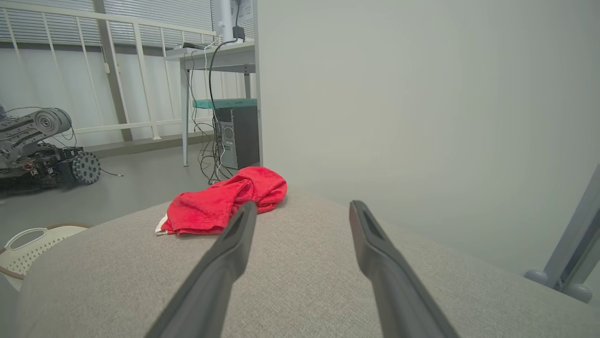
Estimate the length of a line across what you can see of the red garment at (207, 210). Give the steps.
Real size ≈ 23.8 cm
Edges: (161, 229), (283, 179)
Size in pixels = sqrt((283 - 161)^2 + (229 - 179)^2) = 132 px
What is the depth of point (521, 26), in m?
0.409
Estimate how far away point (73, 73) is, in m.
1.746
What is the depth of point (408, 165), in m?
0.623
